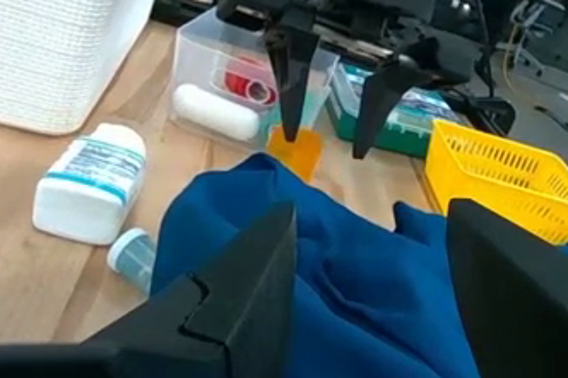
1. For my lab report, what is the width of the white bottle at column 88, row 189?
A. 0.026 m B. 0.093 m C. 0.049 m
C
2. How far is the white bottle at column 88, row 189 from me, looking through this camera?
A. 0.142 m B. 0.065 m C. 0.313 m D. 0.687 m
C
